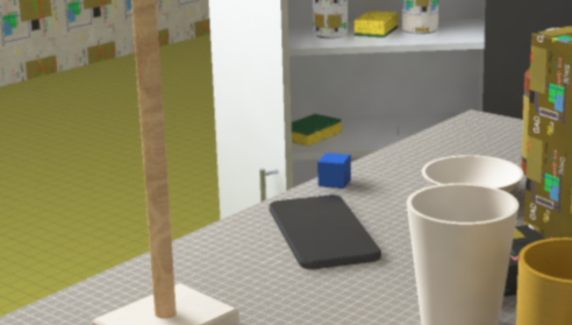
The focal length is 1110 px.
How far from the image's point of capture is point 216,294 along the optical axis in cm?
93.1

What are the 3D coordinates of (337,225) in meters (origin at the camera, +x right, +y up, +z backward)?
(0.049, -0.059, -1.041)

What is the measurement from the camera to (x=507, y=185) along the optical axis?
1.071m

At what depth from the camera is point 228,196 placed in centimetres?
217.5

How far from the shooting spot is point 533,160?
1.004m

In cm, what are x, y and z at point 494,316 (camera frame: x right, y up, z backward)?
(15.7, -11.6, -83.0)

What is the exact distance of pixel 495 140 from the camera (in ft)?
4.233

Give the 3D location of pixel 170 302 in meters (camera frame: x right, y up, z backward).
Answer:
(-0.088, -0.107, -0.857)

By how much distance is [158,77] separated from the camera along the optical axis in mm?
802

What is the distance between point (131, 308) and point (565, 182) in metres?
0.392

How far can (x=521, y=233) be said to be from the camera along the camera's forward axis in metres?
0.958

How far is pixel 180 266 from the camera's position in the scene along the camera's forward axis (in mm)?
987

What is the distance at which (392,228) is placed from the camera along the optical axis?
1.049 m
